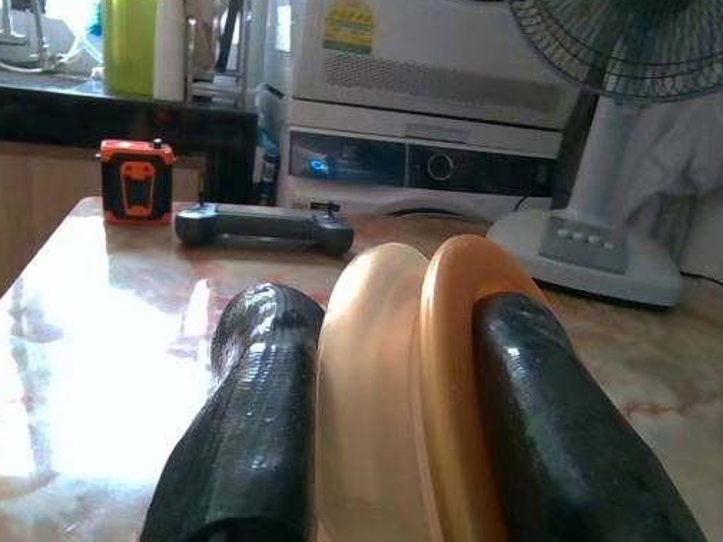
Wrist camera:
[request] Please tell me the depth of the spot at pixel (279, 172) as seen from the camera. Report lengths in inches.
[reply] Approx. 41.2 in
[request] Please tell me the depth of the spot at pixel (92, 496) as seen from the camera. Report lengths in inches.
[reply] Approx. 10.5 in
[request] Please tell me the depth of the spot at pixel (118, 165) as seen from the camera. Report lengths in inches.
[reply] Approx. 26.0 in
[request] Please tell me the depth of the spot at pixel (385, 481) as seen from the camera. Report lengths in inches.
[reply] Approx. 2.9 in
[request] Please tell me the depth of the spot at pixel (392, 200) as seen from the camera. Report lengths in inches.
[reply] Approx. 39.6 in
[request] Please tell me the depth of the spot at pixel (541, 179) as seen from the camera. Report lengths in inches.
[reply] Approx. 42.3 in
